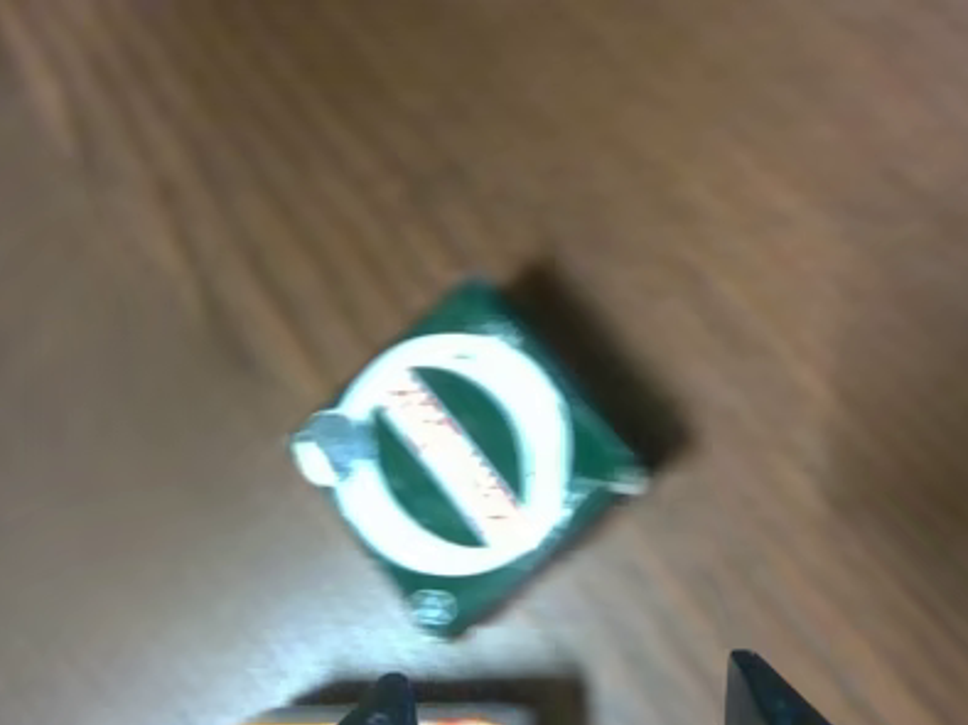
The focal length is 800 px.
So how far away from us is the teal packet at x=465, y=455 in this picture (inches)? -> It's 7.2 in away.
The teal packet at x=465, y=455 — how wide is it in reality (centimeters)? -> 6.2 cm or so.
